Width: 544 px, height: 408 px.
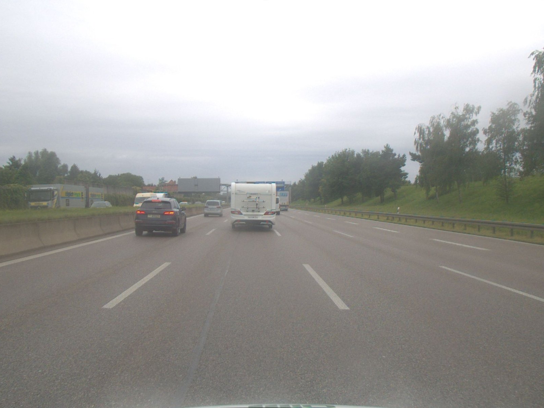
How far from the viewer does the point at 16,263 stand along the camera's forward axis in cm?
1311

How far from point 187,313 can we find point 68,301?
2.08 meters

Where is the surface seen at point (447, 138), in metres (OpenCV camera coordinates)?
(21.31, -7.59, 66.82)

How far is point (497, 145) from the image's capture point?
54523mm

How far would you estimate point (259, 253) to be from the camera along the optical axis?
17.0 meters

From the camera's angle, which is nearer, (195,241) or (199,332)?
(199,332)

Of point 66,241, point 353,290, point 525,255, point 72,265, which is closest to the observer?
point 353,290

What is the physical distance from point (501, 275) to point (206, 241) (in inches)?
469

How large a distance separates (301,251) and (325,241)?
4.98 m

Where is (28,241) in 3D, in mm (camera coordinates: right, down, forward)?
(-7129, 1054, 15973)

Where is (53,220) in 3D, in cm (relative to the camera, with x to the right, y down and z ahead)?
(-740, 54, 1846)

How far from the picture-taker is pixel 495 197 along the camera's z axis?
193ft

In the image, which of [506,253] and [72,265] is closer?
[72,265]

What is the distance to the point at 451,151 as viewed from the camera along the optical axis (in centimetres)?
6355

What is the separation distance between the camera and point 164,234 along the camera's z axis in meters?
22.5

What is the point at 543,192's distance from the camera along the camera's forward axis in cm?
5161

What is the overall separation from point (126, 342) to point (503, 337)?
4365mm

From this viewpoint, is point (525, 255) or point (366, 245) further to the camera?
point (366, 245)

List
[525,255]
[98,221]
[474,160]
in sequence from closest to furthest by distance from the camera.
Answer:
[525,255]
[98,221]
[474,160]

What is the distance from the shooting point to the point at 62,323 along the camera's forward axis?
22.7 feet

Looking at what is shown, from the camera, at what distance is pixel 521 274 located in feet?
41.7

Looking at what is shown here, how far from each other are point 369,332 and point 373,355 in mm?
1123

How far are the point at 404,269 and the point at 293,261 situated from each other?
9.72 ft
